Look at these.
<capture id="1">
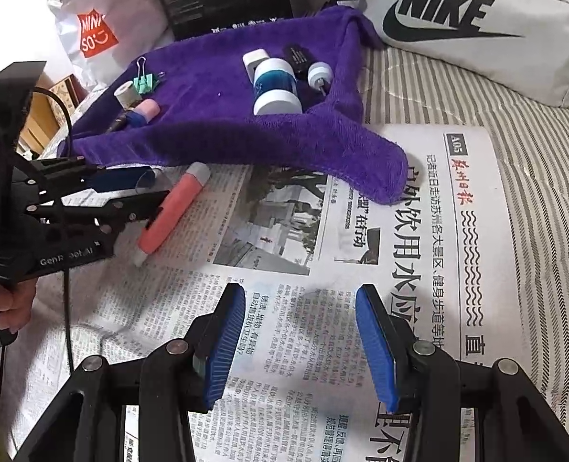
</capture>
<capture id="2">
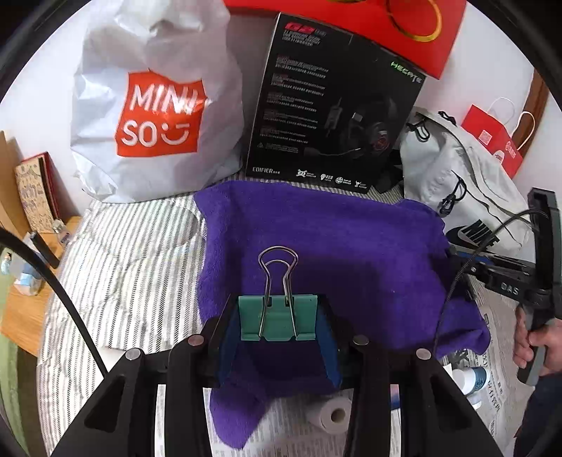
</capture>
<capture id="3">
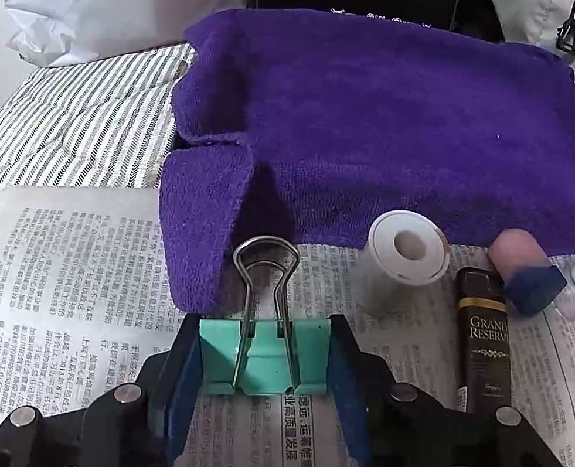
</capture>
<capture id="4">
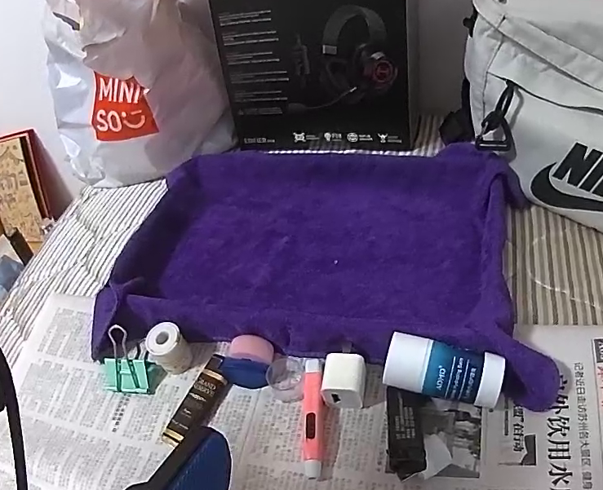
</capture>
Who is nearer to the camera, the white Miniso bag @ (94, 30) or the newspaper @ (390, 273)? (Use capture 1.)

newspaper

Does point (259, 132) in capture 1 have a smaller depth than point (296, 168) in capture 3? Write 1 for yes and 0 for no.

0

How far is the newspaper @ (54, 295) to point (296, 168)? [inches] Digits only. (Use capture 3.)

4.3

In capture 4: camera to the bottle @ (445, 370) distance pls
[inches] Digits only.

11.5

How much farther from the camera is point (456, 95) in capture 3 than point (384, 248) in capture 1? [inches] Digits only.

3.6

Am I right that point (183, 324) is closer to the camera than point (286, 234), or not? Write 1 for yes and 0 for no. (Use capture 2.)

1

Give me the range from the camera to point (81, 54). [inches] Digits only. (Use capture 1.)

14.1

